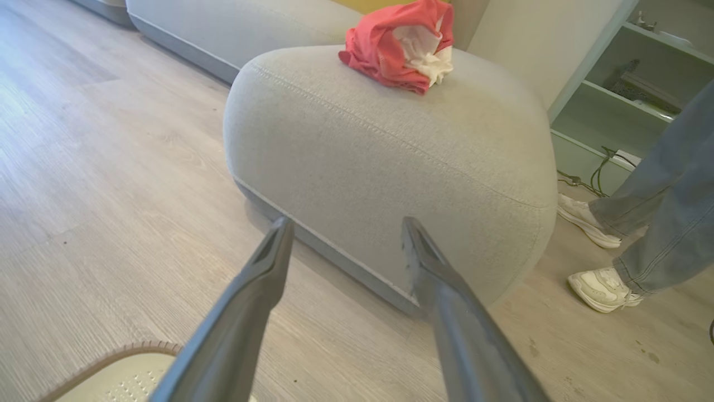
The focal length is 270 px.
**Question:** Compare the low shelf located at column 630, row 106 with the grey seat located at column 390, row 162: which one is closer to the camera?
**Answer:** Pretty sure it's the grey seat.

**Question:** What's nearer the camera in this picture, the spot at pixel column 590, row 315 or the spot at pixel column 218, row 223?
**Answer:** Looks like the spot at pixel column 218, row 223.

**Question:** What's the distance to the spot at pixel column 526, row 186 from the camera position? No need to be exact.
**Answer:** It's about 341 mm away.

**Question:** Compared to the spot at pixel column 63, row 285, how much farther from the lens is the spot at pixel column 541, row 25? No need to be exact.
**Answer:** Roughly 969 mm farther from the camera.

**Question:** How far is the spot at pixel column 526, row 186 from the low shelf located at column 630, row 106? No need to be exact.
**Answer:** 1426 mm

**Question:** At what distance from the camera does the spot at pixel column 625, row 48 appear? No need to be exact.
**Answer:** Depth: 1141 mm.

